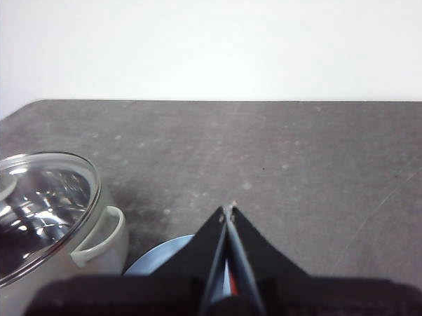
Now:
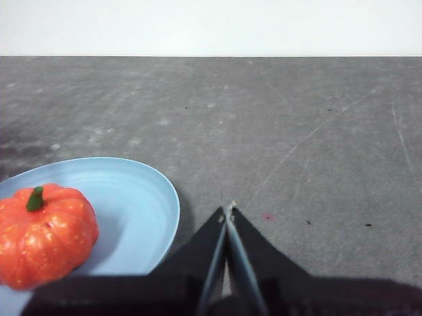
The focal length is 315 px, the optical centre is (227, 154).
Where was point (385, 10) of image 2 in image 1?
out of view
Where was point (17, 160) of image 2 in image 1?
[141, 225]
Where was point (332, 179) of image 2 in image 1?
[397, 263]
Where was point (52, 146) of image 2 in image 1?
[164, 211]
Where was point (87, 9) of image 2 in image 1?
[173, 63]
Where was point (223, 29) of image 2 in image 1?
[292, 77]
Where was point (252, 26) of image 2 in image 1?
[320, 74]
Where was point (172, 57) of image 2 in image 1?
[245, 102]
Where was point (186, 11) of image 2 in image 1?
[259, 63]
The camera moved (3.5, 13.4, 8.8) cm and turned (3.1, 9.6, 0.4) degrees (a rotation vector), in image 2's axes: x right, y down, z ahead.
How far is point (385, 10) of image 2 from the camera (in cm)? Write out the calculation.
Same point in image 1: out of view, so can't triangulate
Depth by eye ≈ 66.1 cm
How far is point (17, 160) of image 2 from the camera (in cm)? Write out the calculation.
Same point in image 1: (141, 225)
Lens distortion: small
Corrected for the turn = (141, 225) rotated by (-3.1, -9.6, -0.4) degrees = (80, 249)
Disparity in y = 249 - 160 = 89 px
Pixels from centre = 249 - 154 = 95 px
Depth = (focal length · move down - pixels from centre · move ahead) / disparity = (315 · 13.4 - 95 · 8.8) / 89 = (4221 - 836) / 89 = 3385 / 89 = 38.0 cm
